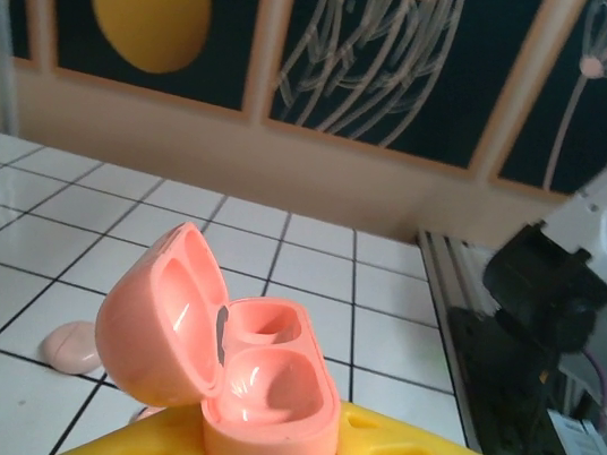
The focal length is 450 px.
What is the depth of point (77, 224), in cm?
53.3
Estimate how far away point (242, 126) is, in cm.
69.7
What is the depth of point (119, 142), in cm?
74.8
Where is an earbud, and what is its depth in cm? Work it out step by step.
Location: (68, 346)
Opposite edges: (64, 324), (73, 374)
Span in pixels = sqrt((73 - 64)^2 + (374 - 324)^2) = 51 px
True span: about 4.2 cm
Depth = focal length * true span / span in pixels = 450 * 4.2 / 51 = 37.1 cm
